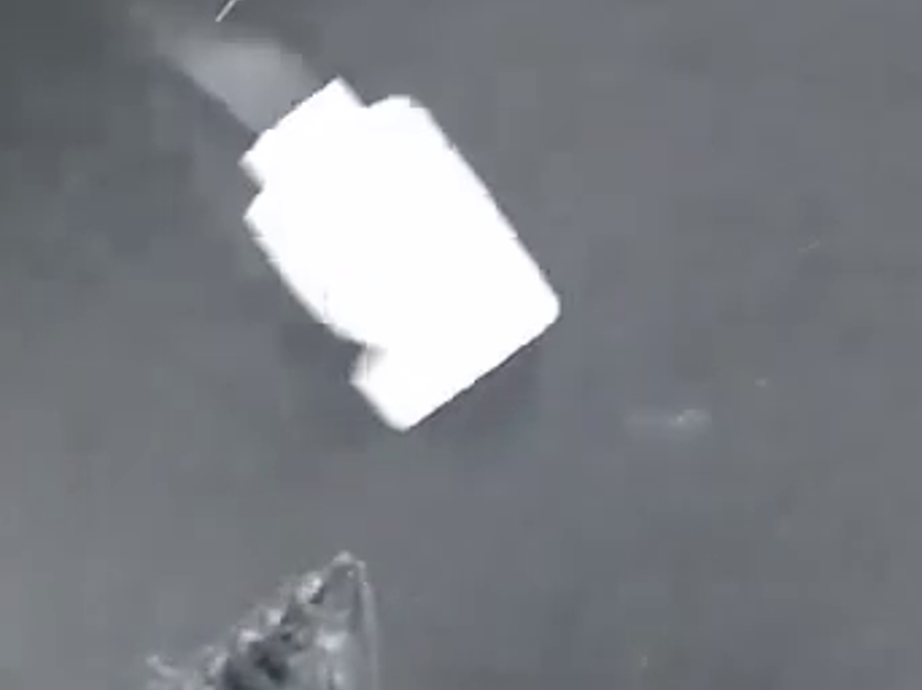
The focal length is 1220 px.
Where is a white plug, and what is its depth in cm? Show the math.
Location: (378, 225)
Edge pixels: (297, 108), (482, 377)
Size in the image = √((482 - 297)² + (377 - 108)²) = 326 px
True size ≈ 6.0 cm
Depth = focal length × true size / size in the image = 1220 × 6.0 / 326 = 22.5 cm
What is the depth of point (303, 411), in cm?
23.5
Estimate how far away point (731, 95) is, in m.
0.241
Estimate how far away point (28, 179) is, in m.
0.213
